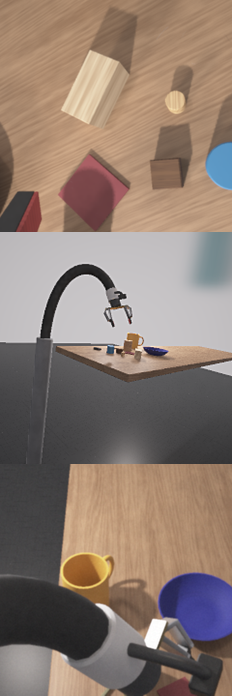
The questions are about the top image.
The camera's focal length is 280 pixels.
Do you need to move left to be aligned with the tile located at (93, 192)? (Y/N)
Answer: Y.
Say how far the tool tip is from the cylinder located at (231, 165). Answer in a sentence.
Answer: I'd put it at 12.9 centimeters.
How far does the hand have to reach forward to get level with the block located at (166, 173)? Tell me briefly.
Answer: 11.2 centimeters.
The gripper must shift which way to line up with the block located at (166, 173), left or right? Tell me briefly.
Answer: Right!
